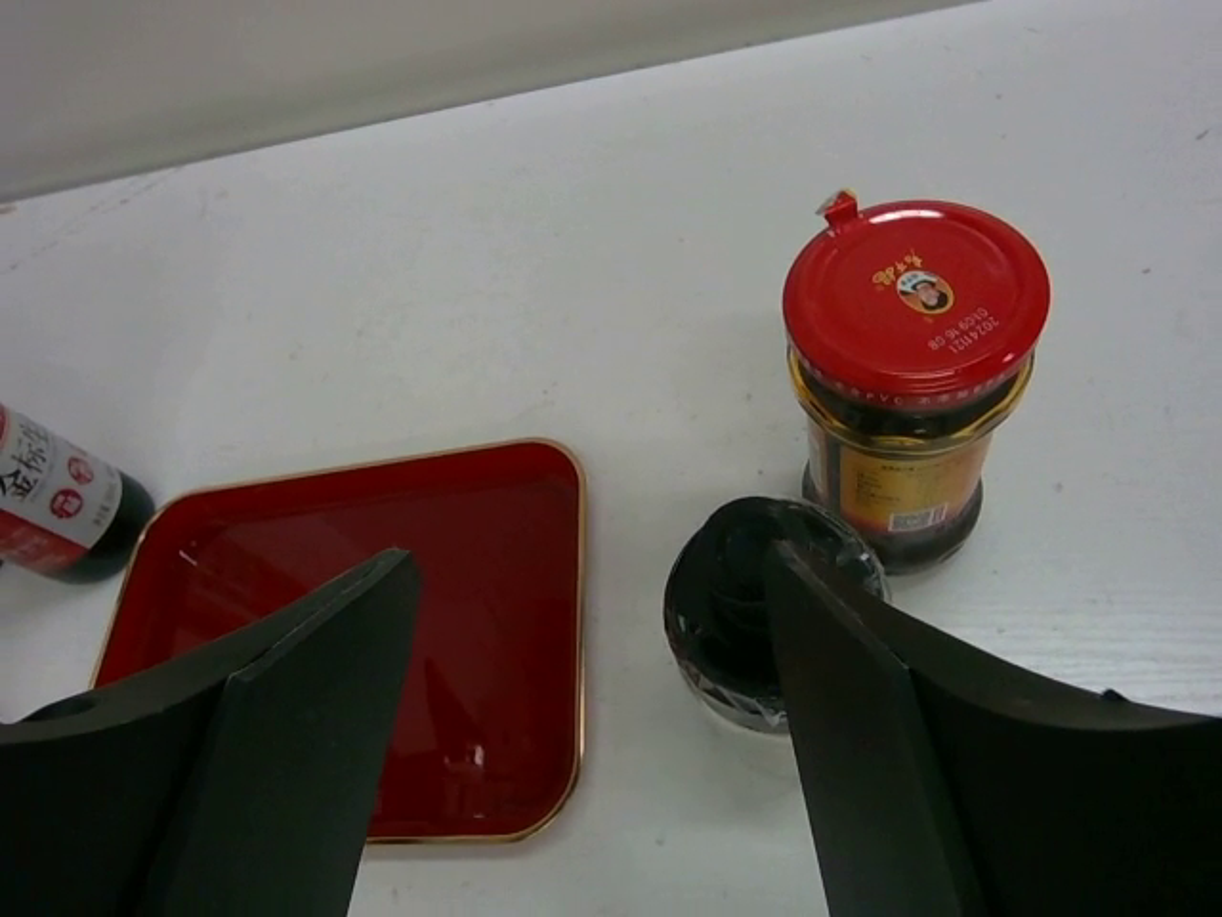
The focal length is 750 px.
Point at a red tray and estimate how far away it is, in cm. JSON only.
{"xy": [485, 746], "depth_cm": 30.0}
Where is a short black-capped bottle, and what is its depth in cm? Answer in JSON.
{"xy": [73, 514], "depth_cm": 36.6}
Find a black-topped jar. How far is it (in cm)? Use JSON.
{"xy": [715, 612], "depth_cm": 18.3}
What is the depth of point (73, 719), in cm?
6.9
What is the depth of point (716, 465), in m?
0.338
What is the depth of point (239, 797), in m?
0.080
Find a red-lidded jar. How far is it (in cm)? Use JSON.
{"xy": [913, 297], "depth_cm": 19.3}
